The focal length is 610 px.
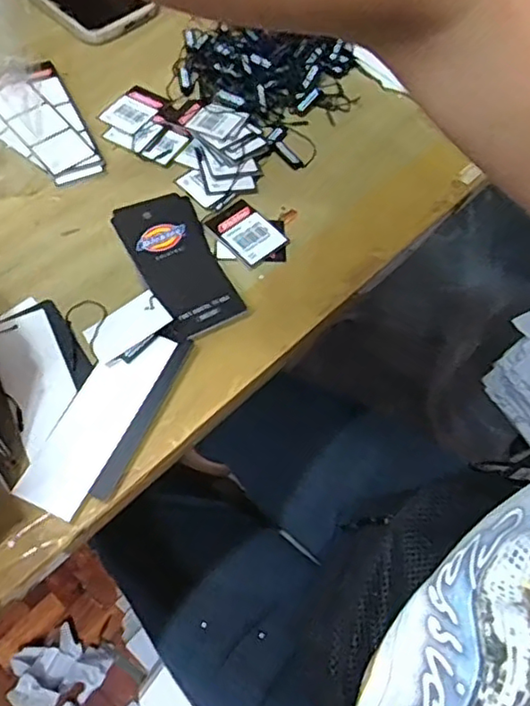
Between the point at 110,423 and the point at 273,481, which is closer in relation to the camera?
the point at 110,423

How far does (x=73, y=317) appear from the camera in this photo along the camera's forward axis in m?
0.40

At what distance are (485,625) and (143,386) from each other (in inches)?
8.69

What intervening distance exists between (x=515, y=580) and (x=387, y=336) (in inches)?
32.30

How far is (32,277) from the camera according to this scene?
1.351ft

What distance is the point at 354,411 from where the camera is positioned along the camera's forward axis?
611mm

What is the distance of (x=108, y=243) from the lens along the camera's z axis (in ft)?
1.38

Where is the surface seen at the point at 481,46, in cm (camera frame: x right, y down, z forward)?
(5.6, -7.9, 16.0)

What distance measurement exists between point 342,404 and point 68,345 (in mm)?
310

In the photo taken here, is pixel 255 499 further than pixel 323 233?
Yes

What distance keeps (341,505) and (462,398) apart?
21.23 inches

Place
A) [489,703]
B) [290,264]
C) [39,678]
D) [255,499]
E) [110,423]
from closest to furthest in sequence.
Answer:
[489,703] < [110,423] < [290,264] < [255,499] < [39,678]

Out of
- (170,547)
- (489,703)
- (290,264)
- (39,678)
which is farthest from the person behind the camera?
(39,678)

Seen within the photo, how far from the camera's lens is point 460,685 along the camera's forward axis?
0.27 metres

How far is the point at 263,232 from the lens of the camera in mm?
437

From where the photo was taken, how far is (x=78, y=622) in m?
1.07

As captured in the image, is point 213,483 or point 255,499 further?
point 213,483

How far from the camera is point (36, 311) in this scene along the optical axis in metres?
0.39

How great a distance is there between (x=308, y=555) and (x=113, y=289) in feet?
1.11

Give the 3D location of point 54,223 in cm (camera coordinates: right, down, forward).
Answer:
(-14.8, -9.1, 43.2)

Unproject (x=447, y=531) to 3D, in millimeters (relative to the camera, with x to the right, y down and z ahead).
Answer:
(125, 122, 418)

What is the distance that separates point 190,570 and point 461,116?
464 mm

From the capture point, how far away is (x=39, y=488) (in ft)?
1.11
